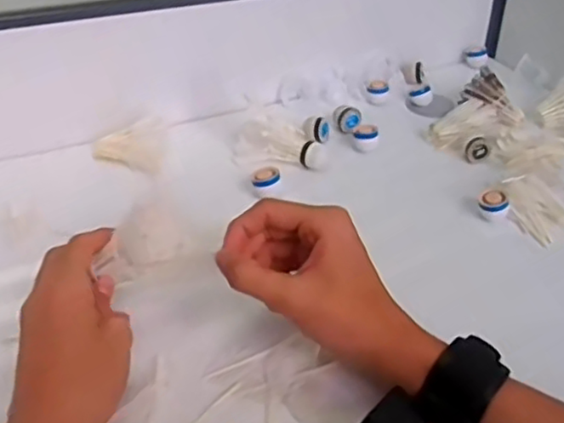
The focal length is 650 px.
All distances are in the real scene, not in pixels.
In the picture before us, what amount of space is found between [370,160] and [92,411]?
0.372 meters

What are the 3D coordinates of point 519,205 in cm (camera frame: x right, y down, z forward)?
(21.1, -0.7, 57.1)

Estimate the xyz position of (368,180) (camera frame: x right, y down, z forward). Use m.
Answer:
(0.088, -0.033, 0.650)

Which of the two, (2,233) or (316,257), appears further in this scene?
(2,233)

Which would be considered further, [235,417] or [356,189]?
[356,189]

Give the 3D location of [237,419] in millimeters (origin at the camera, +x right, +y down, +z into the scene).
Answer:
(-26, 124, 420)

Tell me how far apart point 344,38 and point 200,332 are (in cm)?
44.6

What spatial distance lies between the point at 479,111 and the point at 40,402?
494 mm

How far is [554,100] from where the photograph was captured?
704 mm

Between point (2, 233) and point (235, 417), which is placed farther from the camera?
point (2, 233)

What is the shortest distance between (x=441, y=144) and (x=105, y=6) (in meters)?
0.385

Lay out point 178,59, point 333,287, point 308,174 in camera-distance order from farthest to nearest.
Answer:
point 178,59
point 308,174
point 333,287

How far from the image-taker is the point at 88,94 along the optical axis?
2.349 ft

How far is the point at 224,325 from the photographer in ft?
1.534

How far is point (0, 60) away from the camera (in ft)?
2.246

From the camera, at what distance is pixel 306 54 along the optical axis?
75.4cm

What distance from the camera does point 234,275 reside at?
1.301ft

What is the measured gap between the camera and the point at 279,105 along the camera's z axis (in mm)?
736

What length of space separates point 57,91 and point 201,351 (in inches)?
15.27

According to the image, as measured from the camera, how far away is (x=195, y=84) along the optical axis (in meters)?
0.718

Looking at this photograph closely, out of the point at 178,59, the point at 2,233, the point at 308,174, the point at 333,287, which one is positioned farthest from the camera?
the point at 178,59

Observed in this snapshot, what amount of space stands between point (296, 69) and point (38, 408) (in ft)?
1.604

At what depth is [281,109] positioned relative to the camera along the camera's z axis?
73.5 cm
